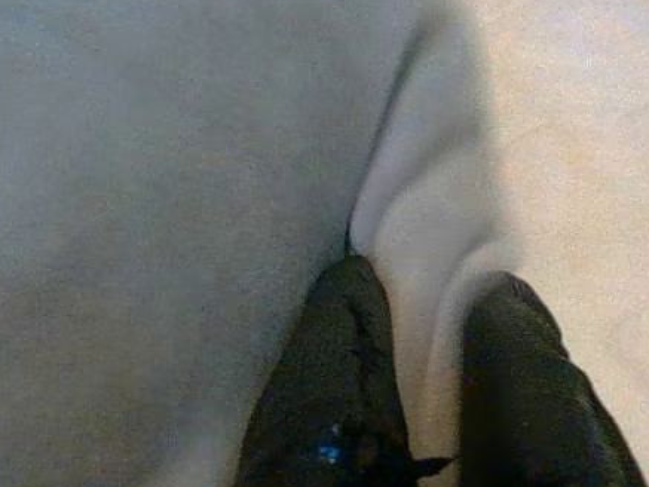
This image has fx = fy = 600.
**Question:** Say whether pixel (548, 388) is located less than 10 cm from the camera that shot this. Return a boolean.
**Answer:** True

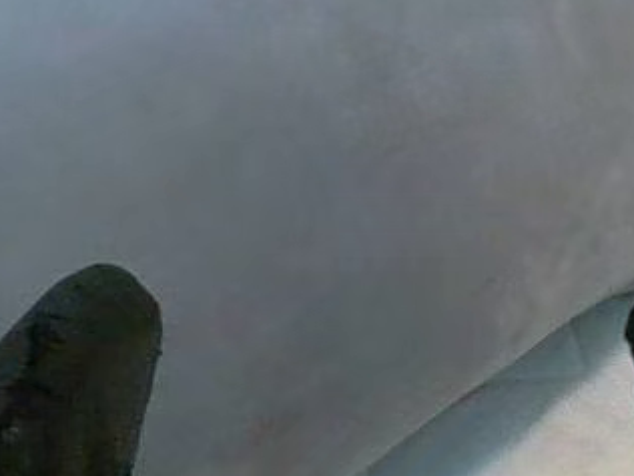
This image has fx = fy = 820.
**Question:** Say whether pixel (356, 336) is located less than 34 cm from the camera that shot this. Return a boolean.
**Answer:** True

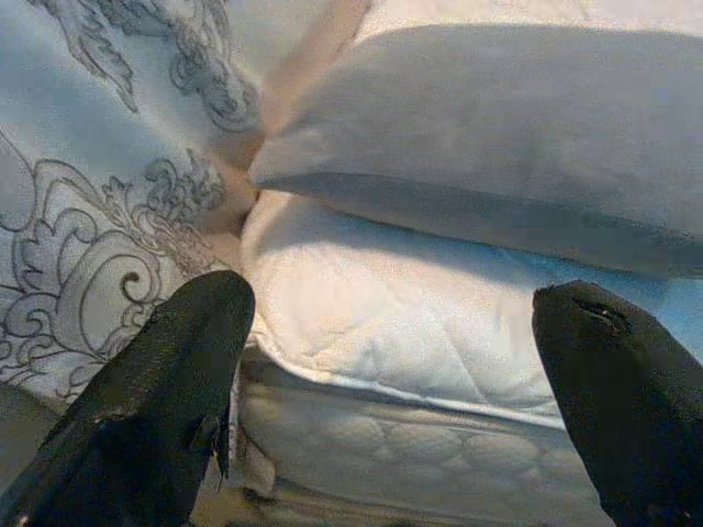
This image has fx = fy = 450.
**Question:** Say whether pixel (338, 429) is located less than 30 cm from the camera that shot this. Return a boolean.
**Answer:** False

